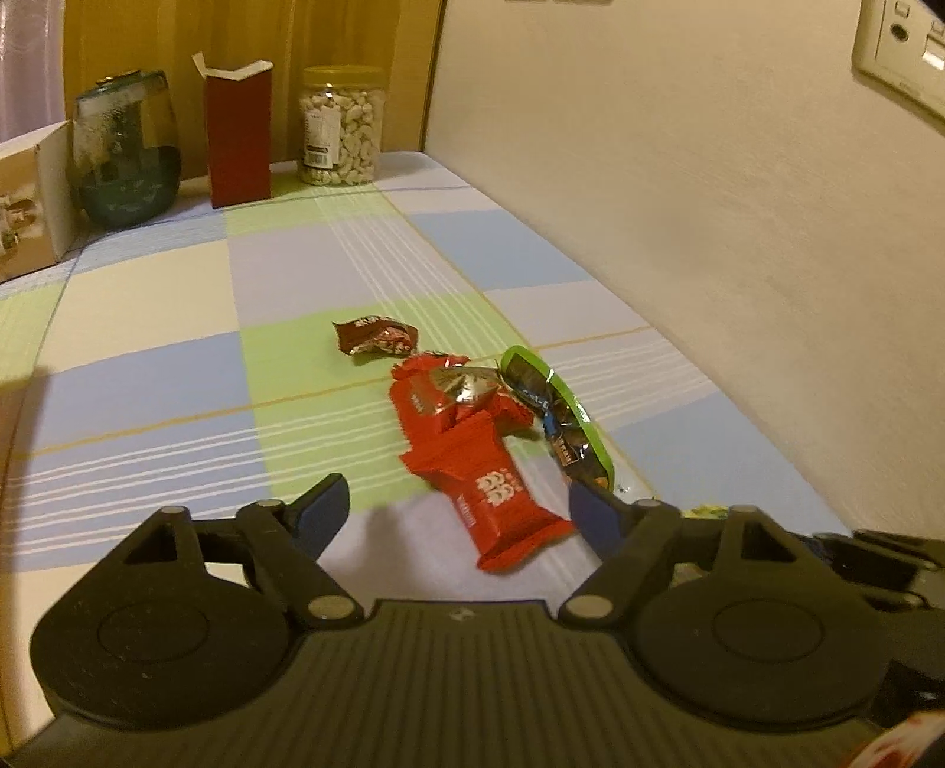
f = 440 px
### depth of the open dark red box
34.8 cm

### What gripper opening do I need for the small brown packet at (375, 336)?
2.4 cm

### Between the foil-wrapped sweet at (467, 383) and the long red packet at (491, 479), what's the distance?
5.4 cm

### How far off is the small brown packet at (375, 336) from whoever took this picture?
24.9 cm

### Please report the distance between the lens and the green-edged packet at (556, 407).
20.8 cm

